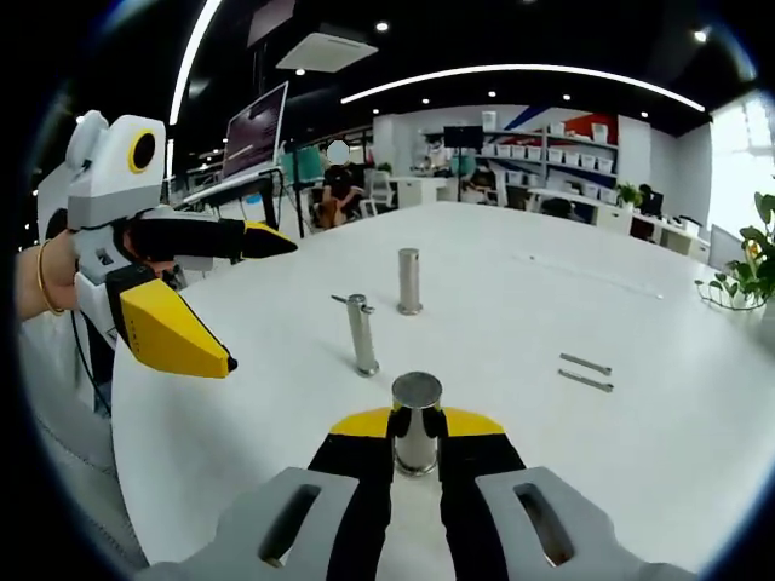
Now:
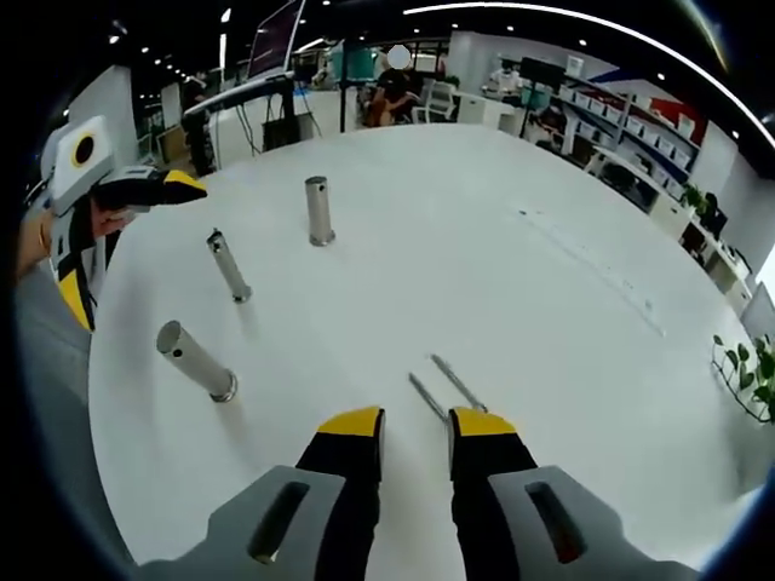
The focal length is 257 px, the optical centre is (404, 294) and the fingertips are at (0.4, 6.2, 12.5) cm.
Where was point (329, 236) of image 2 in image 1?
[418, 305]
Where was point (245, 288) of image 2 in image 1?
[372, 361]
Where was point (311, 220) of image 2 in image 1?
[402, 291]
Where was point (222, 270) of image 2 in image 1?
[354, 340]
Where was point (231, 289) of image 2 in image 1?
[359, 363]
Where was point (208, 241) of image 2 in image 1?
[350, 302]
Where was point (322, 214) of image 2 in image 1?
[413, 284]
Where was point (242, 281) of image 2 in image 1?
[371, 354]
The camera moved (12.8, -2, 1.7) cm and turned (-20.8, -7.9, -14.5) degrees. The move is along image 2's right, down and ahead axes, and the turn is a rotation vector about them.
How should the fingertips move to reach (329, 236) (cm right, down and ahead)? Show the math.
Match in image 1: (418, 305)
Lens distortion: small
Corrected for the turn = (418, 305) rotated by (20.8, 7.9, 14.5) degrees = (465, 217)
Parallax in x = 465 − 329 = 136 px
Pixels from centre = 465 − 404 = 61 px
Depth = (focal length × move right − pixels from centre × move ahead) / parallax = (257 × 12.8 − 61 × 1.7) / 136 = (3289.6 − 103.7) / 136 = 3185.9 / 136 = 23.4 cm
Right of the camera ≈ -7.1 cm
Down from the camera ≈ -5.6 cm
From the fingertips = (right, down, depth) − fingertips = (-7.1, -5.6, 23.4) − (0.4, 6.2, 12.5) = (-7.5, -11.8, 10.9) cm
Would the fingertips close on that exact spot? no
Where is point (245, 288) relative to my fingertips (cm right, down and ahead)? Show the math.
Match in image 1: (372, 361)
Lens distortion: too large to triangulate
Depth by eye ≈ 17.9 cm
Right of the camera ≈ -12.9 cm
Down from the camera ≈ -0.5 cm
From the fingertips = (right, down, depth) − fingertips = (-12.9, -0.5, 17.9) − (0.4, 6.2, 12.5) = (-13.3, -6.7, 5.4) cm
Would the fingertips close on that exact spot? no
